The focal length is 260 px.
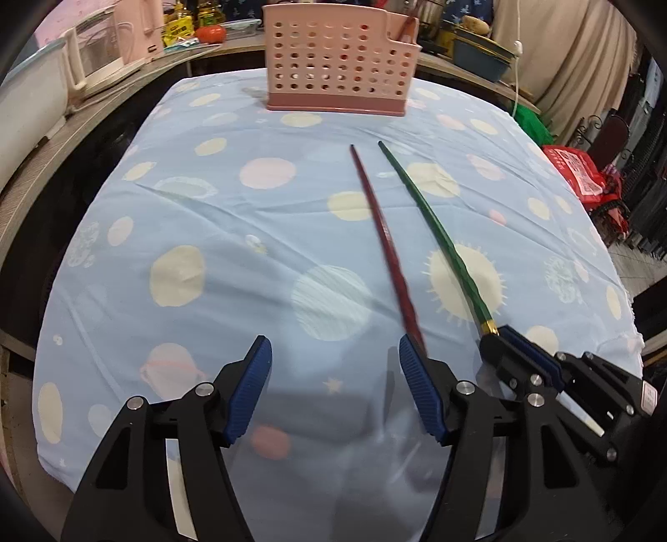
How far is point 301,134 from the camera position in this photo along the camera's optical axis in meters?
0.24

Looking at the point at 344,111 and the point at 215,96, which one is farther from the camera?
the point at 215,96

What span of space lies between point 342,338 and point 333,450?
0.202ft

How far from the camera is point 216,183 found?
19.5cm

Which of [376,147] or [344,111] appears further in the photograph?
[344,111]

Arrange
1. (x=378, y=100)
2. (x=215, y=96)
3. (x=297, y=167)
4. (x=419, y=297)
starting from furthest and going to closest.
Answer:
(x=215, y=96), (x=378, y=100), (x=297, y=167), (x=419, y=297)

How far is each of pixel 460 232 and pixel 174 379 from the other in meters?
0.22

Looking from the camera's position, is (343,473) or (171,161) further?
(171,161)

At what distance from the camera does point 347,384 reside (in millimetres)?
125

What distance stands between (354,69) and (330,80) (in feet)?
0.10

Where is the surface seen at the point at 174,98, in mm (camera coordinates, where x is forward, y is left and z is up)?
(317, 288, 311)

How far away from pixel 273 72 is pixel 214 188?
177mm

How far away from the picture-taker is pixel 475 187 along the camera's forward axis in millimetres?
221

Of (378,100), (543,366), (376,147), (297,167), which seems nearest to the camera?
(543,366)

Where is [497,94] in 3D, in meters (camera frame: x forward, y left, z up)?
(0.596, -0.570, 0.613)

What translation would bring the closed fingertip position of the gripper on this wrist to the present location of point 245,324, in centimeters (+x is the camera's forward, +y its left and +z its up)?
(0.7, 4.9, 0.5)

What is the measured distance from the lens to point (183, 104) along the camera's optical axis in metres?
0.30

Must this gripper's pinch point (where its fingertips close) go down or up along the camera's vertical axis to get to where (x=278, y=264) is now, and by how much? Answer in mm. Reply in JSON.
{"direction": "up", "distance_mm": 39}

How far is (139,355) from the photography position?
0.386 ft

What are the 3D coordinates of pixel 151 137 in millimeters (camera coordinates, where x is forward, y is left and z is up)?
(243, 243, 178)

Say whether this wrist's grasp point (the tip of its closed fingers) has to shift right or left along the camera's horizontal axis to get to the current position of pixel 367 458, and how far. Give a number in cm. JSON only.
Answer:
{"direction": "right", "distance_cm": 1.8}

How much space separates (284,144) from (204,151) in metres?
0.09

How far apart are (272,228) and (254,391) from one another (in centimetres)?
11.5

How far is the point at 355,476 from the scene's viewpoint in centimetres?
9.9

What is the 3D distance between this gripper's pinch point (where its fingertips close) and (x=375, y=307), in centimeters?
3.4

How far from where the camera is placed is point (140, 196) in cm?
18.4

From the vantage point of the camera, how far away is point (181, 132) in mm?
244
